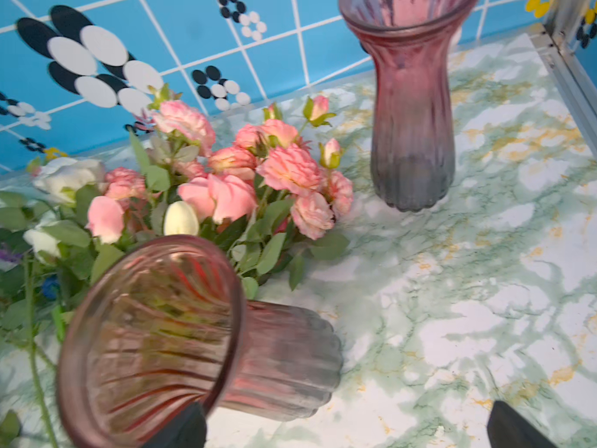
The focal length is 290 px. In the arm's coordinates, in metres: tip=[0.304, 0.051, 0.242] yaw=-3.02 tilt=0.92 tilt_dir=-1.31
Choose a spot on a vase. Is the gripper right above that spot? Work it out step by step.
Vase: at (405, 30)
Going straight down, the gripper lands at: (380, 408)
Offset right in the picture ≈ 0.039 m
Offset up in the picture ≈ 0.203 m
Picture right, in the arm's axes = (cos(yaw), sin(yaw)) = (cos(-3.02), sin(-3.02)) = (-0.993, -0.121)
Picture up, in the arm's axes = (-sin(yaw), cos(yaw)) = (0.121, -0.993)
Move = offset right · picture right + offset up · picture up = 0.039 · (-0.993, -0.121) + 0.203 · (0.121, -0.993) = (-0.014, -0.206) m
Goal = tip + move = (0.304, 0.051) + (-0.014, -0.206) = (0.290, -0.155) m
Length of the move = √((-0.014)² + (-0.206)²) = 0.206 m
Lined up (within 0.02 m)? 0.206 ≥ 0.02, so no
